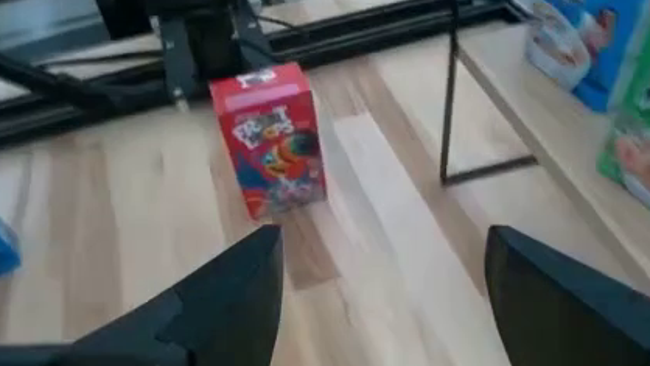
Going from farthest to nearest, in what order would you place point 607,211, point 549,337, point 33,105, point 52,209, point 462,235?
point 33,105, point 52,209, point 462,235, point 607,211, point 549,337

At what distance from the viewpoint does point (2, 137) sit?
550mm

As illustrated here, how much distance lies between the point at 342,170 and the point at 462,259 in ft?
0.469

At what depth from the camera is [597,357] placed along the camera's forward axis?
66mm

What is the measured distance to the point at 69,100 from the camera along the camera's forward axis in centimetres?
53.9

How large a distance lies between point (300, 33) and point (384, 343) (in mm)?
416

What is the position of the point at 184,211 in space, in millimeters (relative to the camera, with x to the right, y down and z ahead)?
(-129, 25, 467)

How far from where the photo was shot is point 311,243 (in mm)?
426

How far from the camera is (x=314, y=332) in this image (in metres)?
0.371

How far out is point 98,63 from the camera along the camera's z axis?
0.653 metres

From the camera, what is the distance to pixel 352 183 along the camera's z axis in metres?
0.468

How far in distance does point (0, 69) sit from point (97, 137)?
11.1 centimetres

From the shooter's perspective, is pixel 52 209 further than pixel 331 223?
Yes

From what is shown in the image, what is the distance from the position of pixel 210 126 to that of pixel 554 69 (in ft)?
1.189

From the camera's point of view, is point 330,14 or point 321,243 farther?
point 330,14

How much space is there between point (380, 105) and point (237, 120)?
0.705 ft

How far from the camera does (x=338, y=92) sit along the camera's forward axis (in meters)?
0.567

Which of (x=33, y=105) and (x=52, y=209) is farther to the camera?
(x=33, y=105)

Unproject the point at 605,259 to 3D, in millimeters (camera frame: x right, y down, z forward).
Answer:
(219, 59, 384)

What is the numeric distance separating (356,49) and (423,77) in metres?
0.095

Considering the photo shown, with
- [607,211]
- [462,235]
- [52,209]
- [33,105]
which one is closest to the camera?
[607,211]

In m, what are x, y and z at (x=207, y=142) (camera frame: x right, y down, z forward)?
(-0.123, -0.043, 0.530)

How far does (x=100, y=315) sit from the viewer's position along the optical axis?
0.399m
